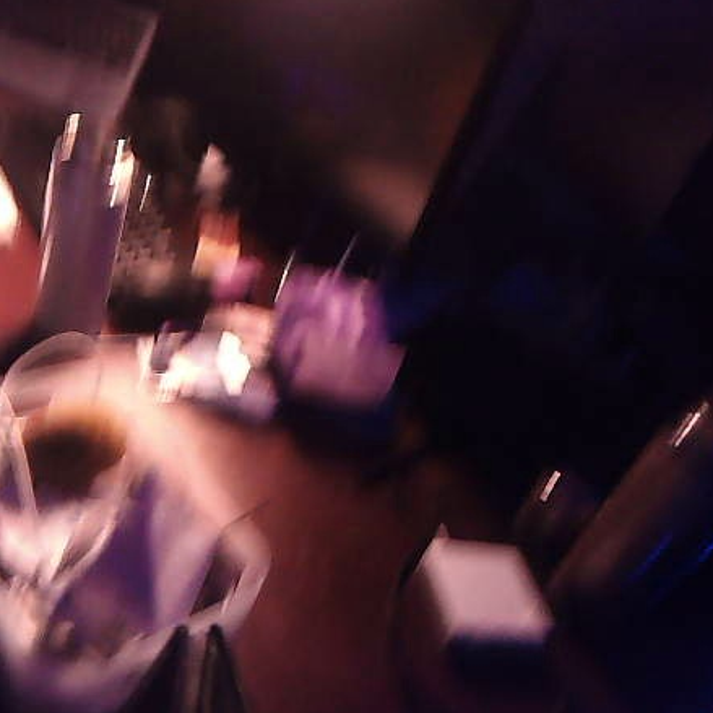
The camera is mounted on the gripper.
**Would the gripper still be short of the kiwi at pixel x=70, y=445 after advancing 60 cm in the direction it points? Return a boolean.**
false

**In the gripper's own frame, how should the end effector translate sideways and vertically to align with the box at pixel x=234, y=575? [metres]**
0.01 m to the left / 0.26 m down

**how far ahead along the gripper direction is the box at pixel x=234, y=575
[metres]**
0.24 m

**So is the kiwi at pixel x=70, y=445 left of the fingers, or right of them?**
left

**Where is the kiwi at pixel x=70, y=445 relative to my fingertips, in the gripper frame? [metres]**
0.12 m to the left / 0.22 m down / 0.31 m forward

